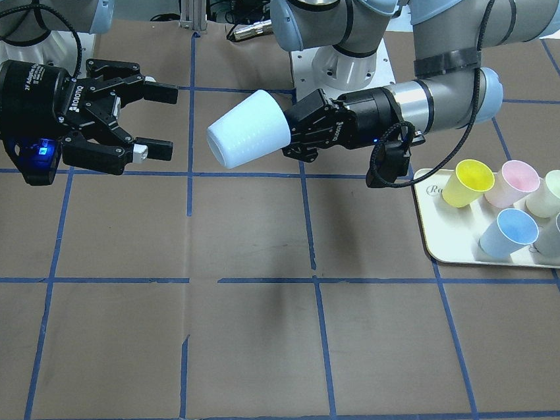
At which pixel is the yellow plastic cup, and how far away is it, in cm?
(466, 185), 89.9 cm
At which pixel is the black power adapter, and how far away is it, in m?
(247, 2), 2.264 m
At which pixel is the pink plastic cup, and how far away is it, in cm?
(516, 179), 94.3 cm
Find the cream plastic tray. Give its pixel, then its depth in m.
(451, 235), 0.916 m
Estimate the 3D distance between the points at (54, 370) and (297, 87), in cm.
79.4
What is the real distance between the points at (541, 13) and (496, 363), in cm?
56.4
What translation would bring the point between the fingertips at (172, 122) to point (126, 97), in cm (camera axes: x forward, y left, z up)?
1.5, 5.3, 3.1
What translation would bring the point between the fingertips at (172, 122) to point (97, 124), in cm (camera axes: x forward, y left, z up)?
-3.7, 7.2, -0.9
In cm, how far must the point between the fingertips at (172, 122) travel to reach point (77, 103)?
10.0
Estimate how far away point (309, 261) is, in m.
0.88
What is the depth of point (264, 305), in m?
0.83
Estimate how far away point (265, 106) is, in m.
0.55
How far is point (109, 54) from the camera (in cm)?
114.1
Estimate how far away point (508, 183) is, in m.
0.91
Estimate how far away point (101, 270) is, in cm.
85.5
